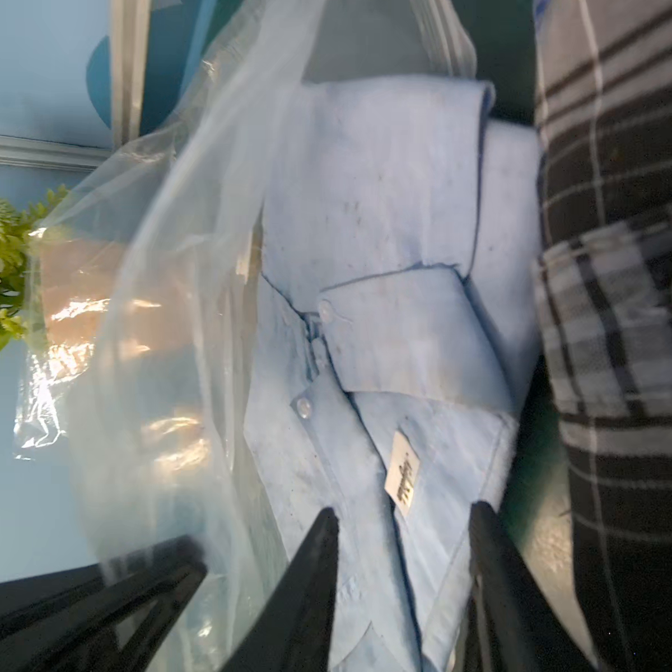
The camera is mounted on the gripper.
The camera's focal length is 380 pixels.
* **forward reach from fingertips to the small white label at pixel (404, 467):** 5.0 cm
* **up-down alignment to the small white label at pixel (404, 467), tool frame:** down: 2.8 cm
